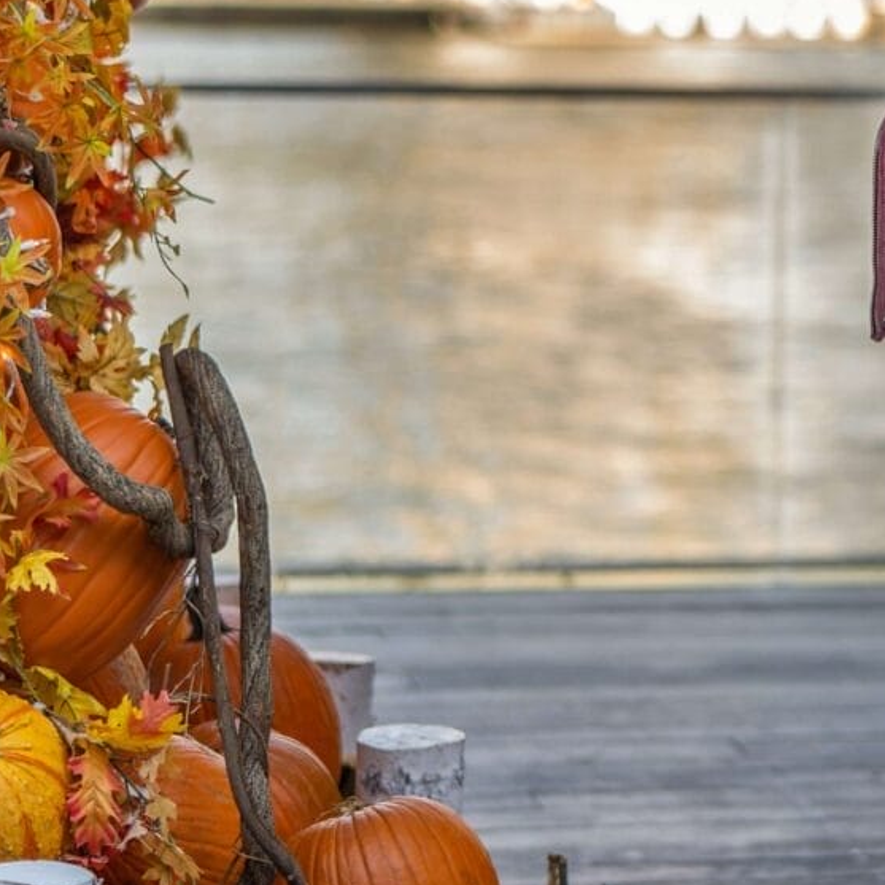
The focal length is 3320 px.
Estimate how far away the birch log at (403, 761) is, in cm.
325.2
